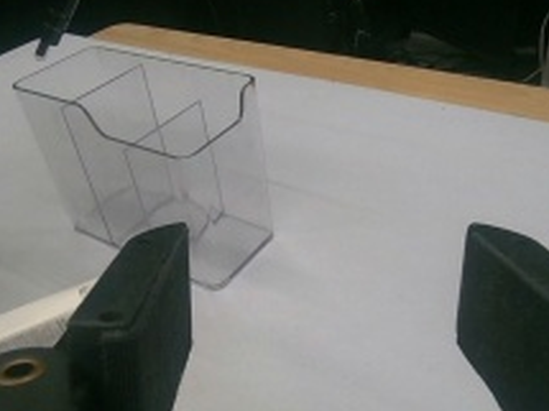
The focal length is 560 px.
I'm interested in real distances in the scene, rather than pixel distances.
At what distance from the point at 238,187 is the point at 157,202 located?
0.142ft

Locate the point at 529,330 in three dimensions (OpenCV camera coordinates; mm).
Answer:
(36, 18, 77)

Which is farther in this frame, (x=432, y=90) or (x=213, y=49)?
(x=213, y=49)

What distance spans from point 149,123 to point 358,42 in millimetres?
2018

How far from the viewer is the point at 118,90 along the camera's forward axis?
1.039 ft

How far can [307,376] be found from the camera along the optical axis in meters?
0.254

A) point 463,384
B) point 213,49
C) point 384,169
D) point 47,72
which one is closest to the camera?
point 463,384

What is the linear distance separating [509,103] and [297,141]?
200mm

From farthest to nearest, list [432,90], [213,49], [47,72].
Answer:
[213,49]
[432,90]
[47,72]

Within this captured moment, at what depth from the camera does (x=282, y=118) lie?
1.513 ft

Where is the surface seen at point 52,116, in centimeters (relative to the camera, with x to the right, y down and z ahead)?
(-11.8, -4.7, 29.4)

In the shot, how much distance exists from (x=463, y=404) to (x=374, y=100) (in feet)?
0.969

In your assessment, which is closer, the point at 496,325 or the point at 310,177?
the point at 496,325

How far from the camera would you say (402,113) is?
0.450 metres

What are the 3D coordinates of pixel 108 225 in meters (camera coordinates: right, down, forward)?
(-0.100, 0.012, 0.331)

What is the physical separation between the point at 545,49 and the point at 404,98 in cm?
161.6

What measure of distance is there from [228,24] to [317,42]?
269 millimetres

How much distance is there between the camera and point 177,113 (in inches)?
12.74

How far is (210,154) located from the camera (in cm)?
26.5

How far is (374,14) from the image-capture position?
7.350 ft

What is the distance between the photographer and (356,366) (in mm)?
256

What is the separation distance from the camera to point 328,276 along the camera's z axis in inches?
12.07

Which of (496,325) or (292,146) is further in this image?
(292,146)
